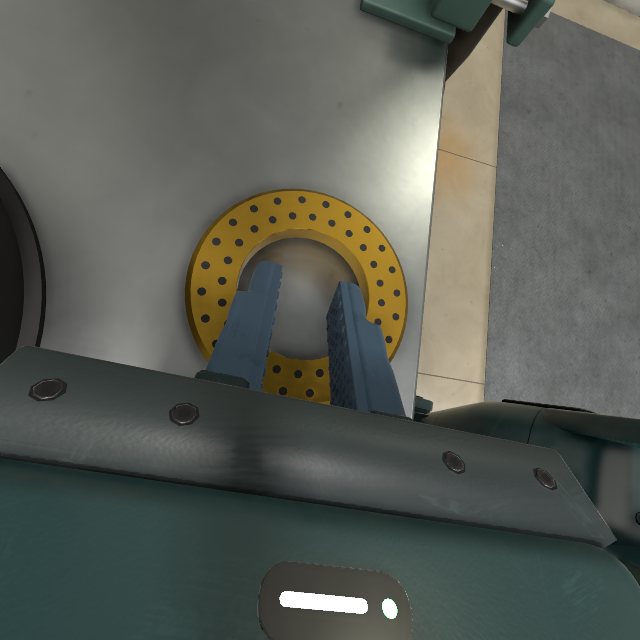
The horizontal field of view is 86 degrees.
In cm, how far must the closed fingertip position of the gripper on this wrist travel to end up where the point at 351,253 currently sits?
4.5

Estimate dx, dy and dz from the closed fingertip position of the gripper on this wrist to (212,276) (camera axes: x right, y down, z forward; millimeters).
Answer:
(-45, -8, 12)

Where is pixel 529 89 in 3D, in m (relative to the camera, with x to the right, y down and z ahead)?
(0.837, -0.921, 1.365)

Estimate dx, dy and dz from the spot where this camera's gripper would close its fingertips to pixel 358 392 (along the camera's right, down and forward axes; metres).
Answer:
(0.017, 0.032, -0.058)

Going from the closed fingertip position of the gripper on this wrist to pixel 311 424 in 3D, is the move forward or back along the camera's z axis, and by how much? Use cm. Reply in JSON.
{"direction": "back", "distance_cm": 8.9}

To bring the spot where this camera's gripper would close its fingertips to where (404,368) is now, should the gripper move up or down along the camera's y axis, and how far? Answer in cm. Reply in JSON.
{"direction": "down", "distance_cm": 4.1}

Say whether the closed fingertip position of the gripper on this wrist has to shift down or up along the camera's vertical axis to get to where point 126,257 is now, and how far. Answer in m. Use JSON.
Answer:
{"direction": "up", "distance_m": 0.019}

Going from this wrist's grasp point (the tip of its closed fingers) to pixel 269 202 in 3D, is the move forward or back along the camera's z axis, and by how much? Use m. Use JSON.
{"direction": "forward", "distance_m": 0.024}

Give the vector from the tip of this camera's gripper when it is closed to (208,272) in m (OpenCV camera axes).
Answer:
(-0.047, -0.010, 0.012)

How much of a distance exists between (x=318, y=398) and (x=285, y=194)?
0.11 meters

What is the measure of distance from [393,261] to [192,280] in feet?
0.34

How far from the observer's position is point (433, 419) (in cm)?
38.9

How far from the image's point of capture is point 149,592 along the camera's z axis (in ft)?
0.12

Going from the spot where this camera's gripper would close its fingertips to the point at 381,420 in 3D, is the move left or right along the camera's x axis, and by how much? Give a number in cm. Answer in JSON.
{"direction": "right", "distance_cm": 1.9}

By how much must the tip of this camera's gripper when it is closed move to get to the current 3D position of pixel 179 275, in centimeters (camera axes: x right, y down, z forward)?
(-6.7, -1.1, 2.8)

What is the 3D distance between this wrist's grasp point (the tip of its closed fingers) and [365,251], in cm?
5.1

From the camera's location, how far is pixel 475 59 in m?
1.33

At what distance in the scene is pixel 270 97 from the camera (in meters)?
0.21

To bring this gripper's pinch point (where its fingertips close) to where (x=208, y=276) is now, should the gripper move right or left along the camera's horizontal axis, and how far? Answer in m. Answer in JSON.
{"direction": "left", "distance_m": 0.047}

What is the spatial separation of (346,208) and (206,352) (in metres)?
0.10
